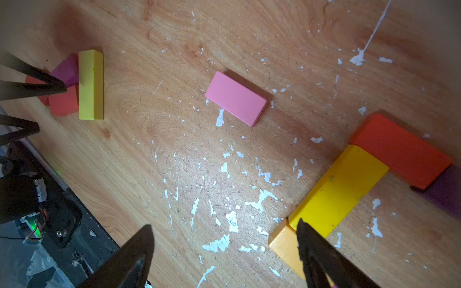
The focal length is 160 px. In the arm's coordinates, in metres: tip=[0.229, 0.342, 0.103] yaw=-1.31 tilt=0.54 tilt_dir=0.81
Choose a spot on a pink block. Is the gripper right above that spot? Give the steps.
Pink block: at (236, 99)
Spot straight below the gripper: (249, 189)
Gap right in the image ≈ -0.013 m
Gap up in the image ≈ 0.089 m
Image right, in the arm's axes = (cos(yaw), sin(yaw)) = (cos(-1.31), sin(-1.31)) = (0.258, -0.966)
Image up, in the arm's axes = (-sin(yaw), cos(yaw)) = (0.966, 0.258)
Move = gap right × image right + gap up × image up = -0.013 × (0.258, -0.966) + 0.089 × (0.966, 0.258) = (0.083, 0.036) m
New position = tip + move = (0.229, 0.342) + (0.083, 0.036) = (0.312, 0.378) m
Distance to move = √(0.083² + 0.036²) = 0.090 m
Lined up (within 0.02 m)? 0.090 ≥ 0.02, so no
